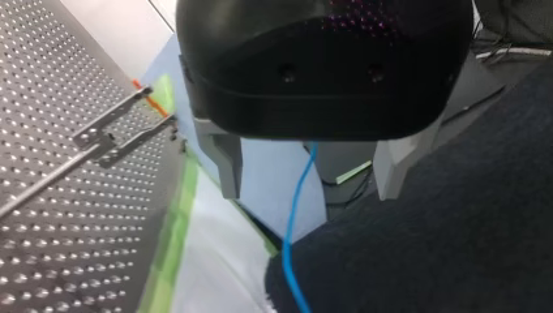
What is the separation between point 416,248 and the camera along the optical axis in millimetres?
720

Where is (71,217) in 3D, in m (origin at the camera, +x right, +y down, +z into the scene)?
(-0.198, 0.045, 0.375)

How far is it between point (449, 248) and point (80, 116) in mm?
613

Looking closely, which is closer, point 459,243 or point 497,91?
point 459,243

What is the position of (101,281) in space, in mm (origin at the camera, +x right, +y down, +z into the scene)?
(-163, 102, 362)

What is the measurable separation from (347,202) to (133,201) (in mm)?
838

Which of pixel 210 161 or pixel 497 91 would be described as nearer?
pixel 210 161

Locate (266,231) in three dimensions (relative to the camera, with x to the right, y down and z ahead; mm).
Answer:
(-33, 145, 918)

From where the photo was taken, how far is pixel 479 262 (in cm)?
66.5

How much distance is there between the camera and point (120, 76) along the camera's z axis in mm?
671

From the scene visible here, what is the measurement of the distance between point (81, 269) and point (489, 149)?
0.722 metres

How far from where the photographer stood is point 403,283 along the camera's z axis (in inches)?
27.65

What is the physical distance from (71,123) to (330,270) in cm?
52.2

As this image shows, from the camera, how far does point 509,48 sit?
49.83 inches

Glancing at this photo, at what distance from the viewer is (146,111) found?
2.252ft

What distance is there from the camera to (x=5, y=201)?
12.49 inches

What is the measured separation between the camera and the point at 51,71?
1.597ft

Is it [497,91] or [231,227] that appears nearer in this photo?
[231,227]

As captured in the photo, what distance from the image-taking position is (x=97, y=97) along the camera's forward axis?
21.85 inches

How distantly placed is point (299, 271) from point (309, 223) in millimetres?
299

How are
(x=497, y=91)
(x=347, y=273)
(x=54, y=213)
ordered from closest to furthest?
(x=54, y=213)
(x=347, y=273)
(x=497, y=91)

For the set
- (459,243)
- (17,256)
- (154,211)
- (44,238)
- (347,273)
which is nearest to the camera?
(17,256)

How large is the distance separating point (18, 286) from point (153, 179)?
0.284 m
